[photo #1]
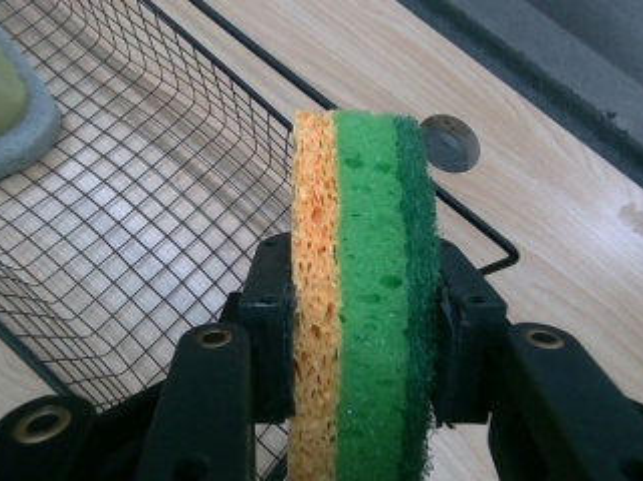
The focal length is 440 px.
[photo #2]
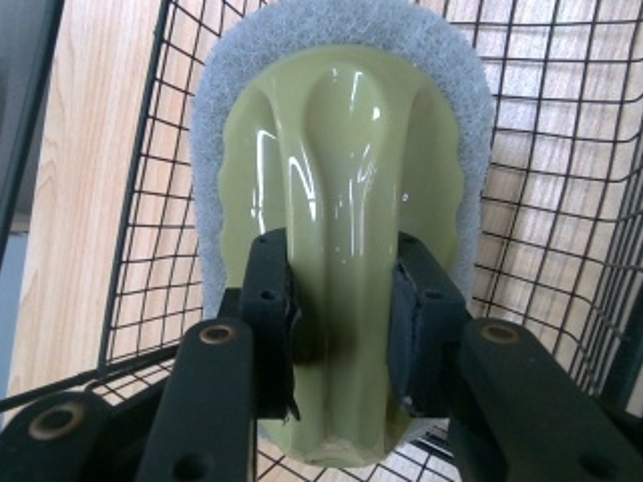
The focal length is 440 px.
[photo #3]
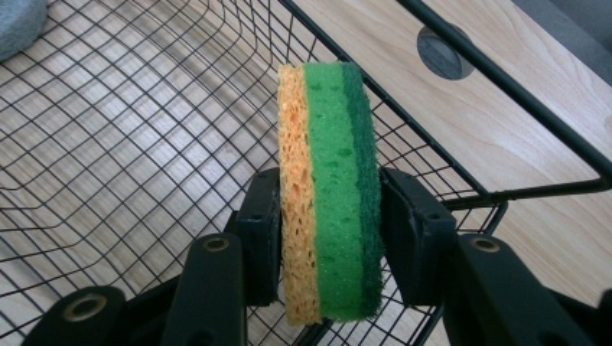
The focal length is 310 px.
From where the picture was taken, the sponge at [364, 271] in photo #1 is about 79 mm away.
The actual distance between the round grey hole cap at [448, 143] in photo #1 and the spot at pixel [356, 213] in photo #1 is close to 284 mm.
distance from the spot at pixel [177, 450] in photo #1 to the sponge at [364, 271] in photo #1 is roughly 42 mm
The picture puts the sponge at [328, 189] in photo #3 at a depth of 80 mm.
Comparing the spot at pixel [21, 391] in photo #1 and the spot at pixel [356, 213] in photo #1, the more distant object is the spot at pixel [21, 391] in photo #1.
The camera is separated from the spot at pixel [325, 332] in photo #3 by 169 mm.
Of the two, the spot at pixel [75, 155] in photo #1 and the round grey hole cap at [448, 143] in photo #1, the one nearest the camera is the spot at pixel [75, 155] in photo #1.
